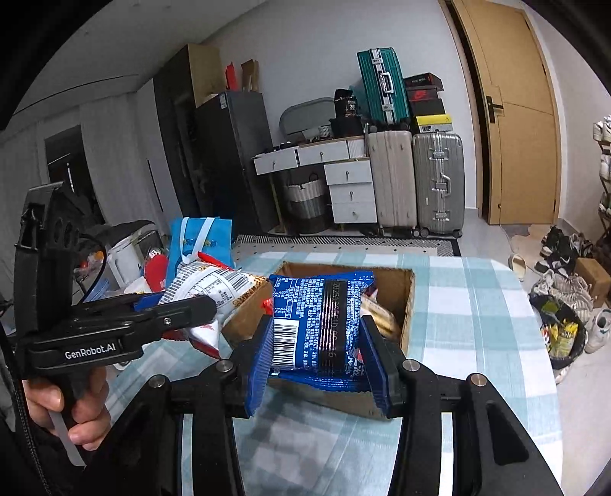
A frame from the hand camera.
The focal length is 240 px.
far object point x=269, y=187 vs point x=505, y=373: point x=269, y=187
sensor-to-point x=338, y=410 distance (mm): 242
range to the flat blue foil snack packet (mm): 119
tan-wrapped snack position in the image: x=382, y=315
